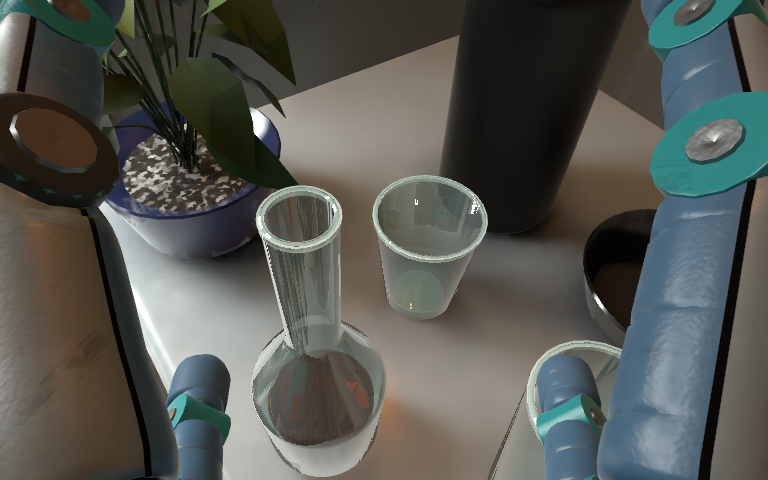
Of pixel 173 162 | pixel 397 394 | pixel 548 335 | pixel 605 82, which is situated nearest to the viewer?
pixel 397 394

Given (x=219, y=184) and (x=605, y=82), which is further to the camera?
(x=605, y=82)

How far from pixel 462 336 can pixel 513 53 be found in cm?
20.8

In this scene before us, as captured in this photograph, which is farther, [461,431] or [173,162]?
[173,162]

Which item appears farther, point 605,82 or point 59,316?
point 605,82

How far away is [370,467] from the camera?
0.356 meters

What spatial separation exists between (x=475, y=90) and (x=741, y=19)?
33.5 centimetres

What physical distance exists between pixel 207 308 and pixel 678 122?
40.9cm

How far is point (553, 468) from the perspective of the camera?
123 millimetres

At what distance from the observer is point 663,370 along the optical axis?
49 millimetres

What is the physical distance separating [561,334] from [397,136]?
26.6cm

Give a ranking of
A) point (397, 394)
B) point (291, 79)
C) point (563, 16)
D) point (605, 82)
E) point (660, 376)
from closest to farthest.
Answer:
point (660, 376) → point (563, 16) → point (291, 79) → point (397, 394) → point (605, 82)

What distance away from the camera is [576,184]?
536 mm

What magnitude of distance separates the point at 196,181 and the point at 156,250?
7.5 centimetres

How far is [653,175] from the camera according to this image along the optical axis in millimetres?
64

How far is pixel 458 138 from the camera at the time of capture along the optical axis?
439mm

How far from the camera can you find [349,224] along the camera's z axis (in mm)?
492

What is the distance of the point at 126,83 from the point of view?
354mm

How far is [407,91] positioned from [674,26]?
22.27 inches

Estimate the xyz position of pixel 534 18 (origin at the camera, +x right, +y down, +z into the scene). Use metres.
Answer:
(0.092, -0.136, 0.335)

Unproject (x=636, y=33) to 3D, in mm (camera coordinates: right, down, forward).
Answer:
(392, -321, 849)

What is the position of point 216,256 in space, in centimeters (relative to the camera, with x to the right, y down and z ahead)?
(-14.2, 1.4, 46.3)

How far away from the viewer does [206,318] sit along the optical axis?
42.4cm
